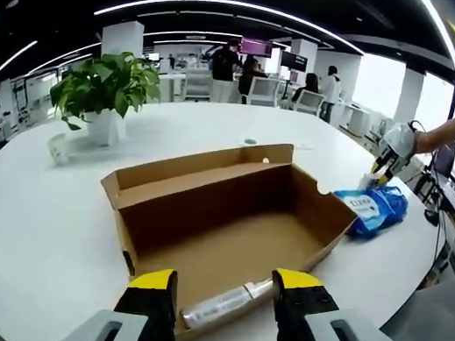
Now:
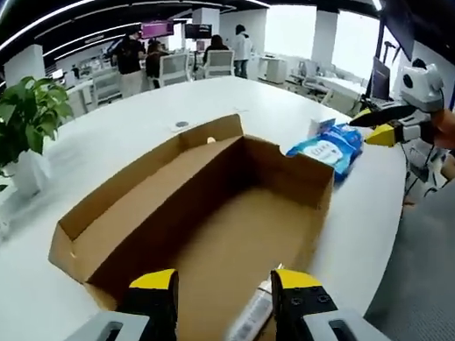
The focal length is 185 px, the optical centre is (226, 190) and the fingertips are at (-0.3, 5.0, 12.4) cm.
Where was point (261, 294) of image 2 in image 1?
[243, 291]
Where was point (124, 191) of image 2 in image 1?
[179, 173]
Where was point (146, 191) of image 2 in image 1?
[195, 177]
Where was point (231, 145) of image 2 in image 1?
[276, 167]
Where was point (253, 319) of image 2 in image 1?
[224, 307]
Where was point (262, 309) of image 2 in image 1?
[235, 302]
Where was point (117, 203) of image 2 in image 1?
[168, 179]
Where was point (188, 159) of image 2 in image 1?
[239, 168]
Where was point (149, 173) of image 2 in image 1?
[206, 168]
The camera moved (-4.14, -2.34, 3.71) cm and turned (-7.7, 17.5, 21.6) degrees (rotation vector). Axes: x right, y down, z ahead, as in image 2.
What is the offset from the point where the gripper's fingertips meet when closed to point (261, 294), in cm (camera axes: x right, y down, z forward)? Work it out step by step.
Same point in image 1: (243, 291)
Lens distortion: large, but it has little effect on this depth
Corrected for the turn = (243, 291) rotated by (7.7, -17.5, -21.6) degrees = (217, 258)
Parallax in x = 217 − 261 = -44 px
Pixels from centre = 217 − 226 = -9 px
Depth = (focal length × move right − pixels from centre × move ahead) / parallax = (185 × (-4.14) − (-9) × 3.71) / (-44) = (-765.9 − (-33.39)) / (-44) = -732.51 / (-44) = 16.6 cm
Right of the camera ≈ 3.6 cm
Down from the camera ≈ 10.6 cm
Offset = (right, down, depth) − fingertips = (3.6, 10.6, 16.6) − (-0.3, 5.0, 12.4) = (3.9, 5.6, 4.2) cm
Between the fingers? no
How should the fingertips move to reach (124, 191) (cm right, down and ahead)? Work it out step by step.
Same point in image 1: (179, 173)
Lens distortion: too large to triangulate
Depth by eye ≈ 28.4 cm
Right of the camera ≈ -17.5 cm
Down from the camera ≈ 0.2 cm
Offset = (right, down, depth) − fingertips = (-17.5, 0.2, 28.4) − (-0.3, 5.0, 12.4) = (-17.2, -4.8, 16.0) cm
Between the fingers? no
